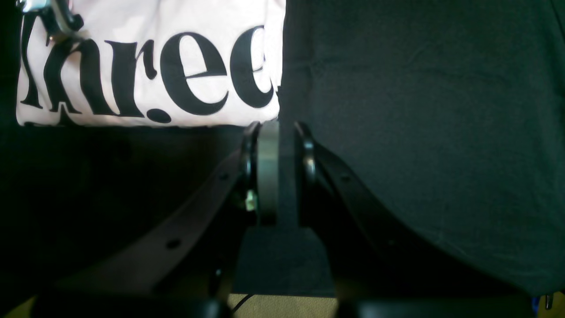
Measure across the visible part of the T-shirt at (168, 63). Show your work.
True size ≈ 20.6 cm
Opposite edges: (19, 63), (281, 63)
Apparent size = 281 - 19 = 262 px
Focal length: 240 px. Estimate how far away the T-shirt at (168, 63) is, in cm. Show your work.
Depth = focal length × true size / apparent size = 240 × 20.6 / 262 = 18.9 cm
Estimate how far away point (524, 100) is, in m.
0.224
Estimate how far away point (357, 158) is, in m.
0.222
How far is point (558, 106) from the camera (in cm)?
22.7
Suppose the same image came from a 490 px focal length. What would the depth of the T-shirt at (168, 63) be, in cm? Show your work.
Depth = focal length × true size / apparent size = 490 × 20.6 / 262 = 38.5 cm
